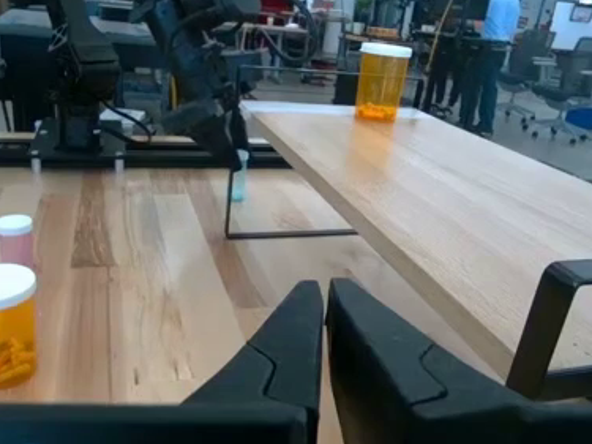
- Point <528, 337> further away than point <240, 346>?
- No.
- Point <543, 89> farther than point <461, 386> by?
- 4.21m.
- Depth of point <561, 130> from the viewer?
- 4.28m.
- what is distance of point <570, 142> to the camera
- 4.20m.
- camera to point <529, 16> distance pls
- 4.18m.
